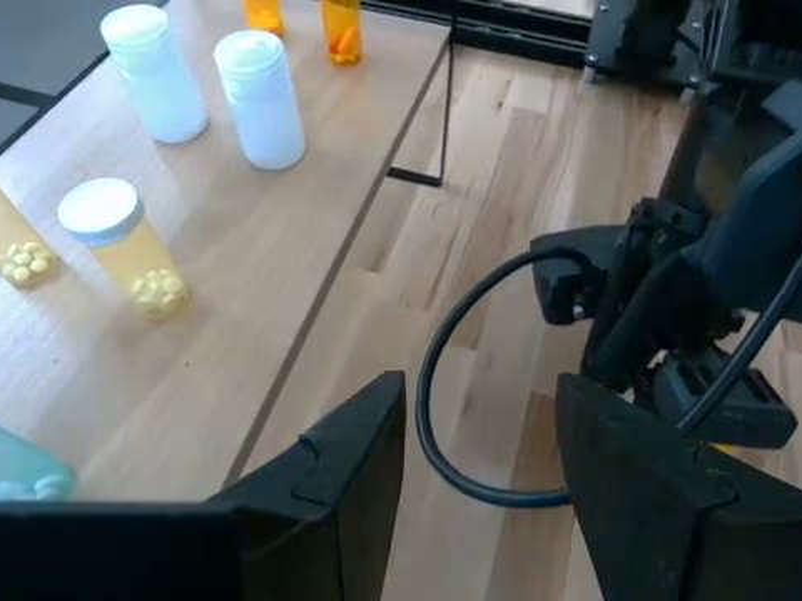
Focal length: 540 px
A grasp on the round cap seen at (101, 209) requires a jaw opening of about 2.6 cm.
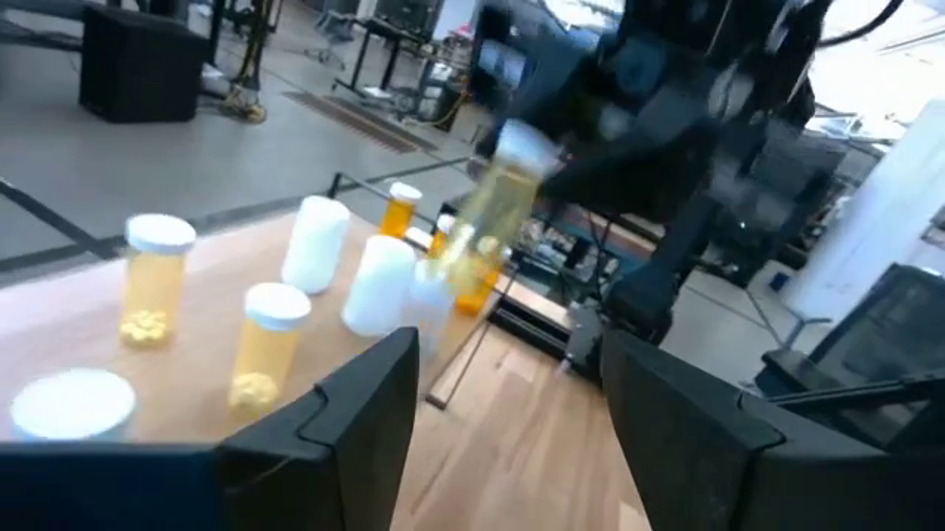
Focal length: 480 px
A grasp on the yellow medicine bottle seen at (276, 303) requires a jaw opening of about 2.4 cm.
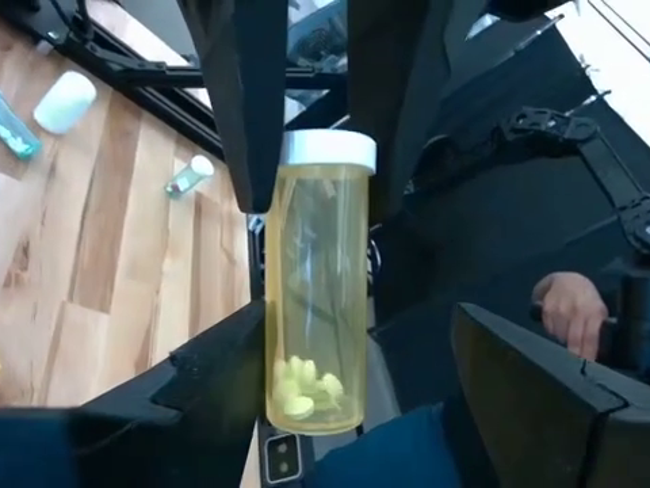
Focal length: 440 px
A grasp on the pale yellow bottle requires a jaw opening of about 2.3 cm.
